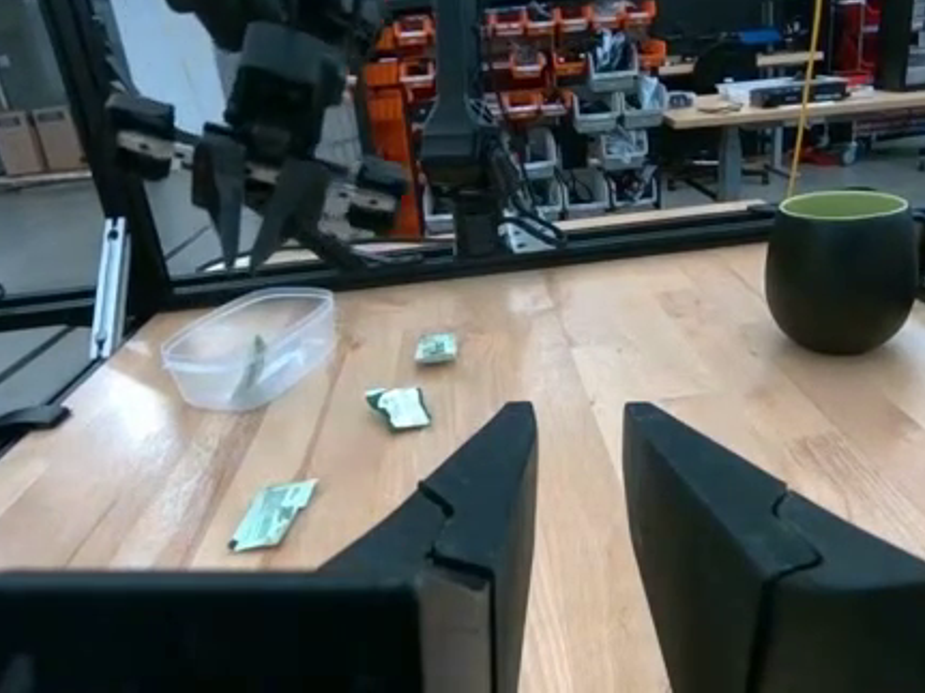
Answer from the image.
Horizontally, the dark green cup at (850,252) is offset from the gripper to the right.
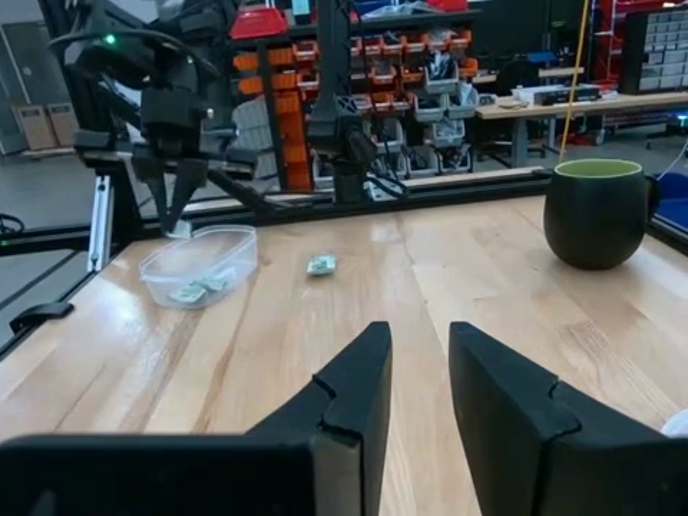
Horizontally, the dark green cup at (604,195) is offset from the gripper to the right.
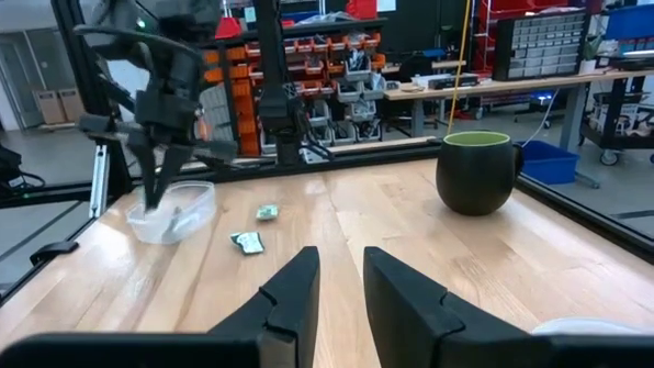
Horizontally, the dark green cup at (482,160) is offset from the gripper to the right.
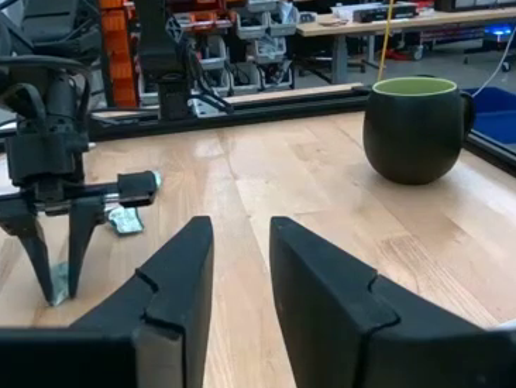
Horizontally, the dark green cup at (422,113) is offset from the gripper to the right.
